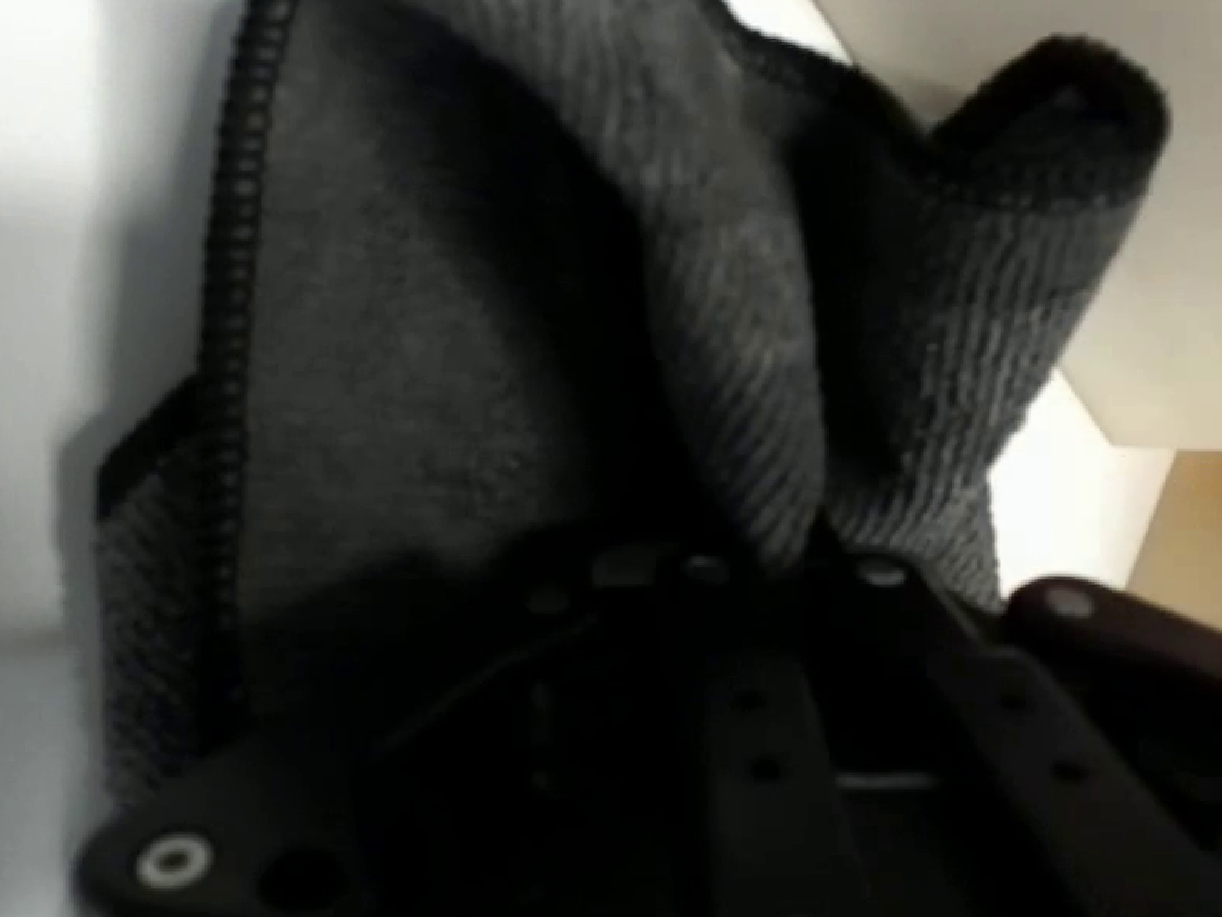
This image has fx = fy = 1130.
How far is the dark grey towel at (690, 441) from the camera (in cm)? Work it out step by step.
Physical size ≈ 10.4 cm
Endpoints: (206, 291), (991, 535)
Apparent size = √((991 - 206)² + (535 - 291)²) = 822 px
Depth = focal length · physical size / apparent size = 1130 · 10.4 / 822 = 14.3 cm
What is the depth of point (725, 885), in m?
0.074
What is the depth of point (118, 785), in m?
0.137
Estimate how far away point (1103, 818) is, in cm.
8.2
